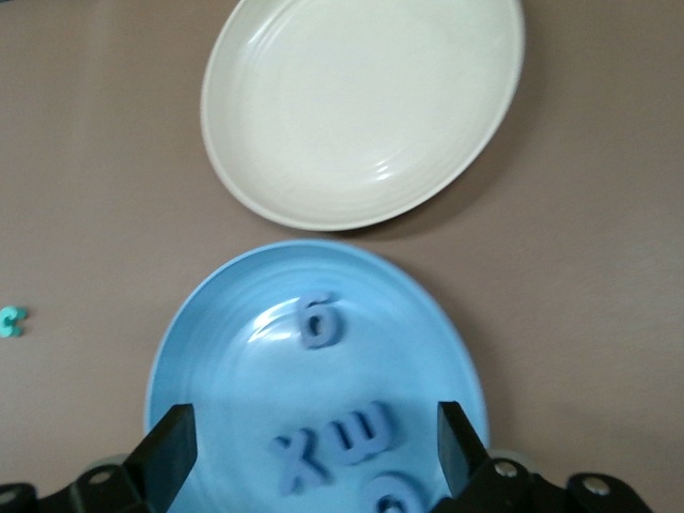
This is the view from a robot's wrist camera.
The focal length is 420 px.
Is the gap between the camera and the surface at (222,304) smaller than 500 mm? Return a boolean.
true
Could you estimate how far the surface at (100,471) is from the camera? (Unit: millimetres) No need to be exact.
104 mm
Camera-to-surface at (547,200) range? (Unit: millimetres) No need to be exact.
215 mm
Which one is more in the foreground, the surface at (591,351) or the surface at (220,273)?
the surface at (591,351)
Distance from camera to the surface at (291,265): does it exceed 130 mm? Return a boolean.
true
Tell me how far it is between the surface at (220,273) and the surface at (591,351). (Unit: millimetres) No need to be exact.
202 mm
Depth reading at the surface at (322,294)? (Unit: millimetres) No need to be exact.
244 mm
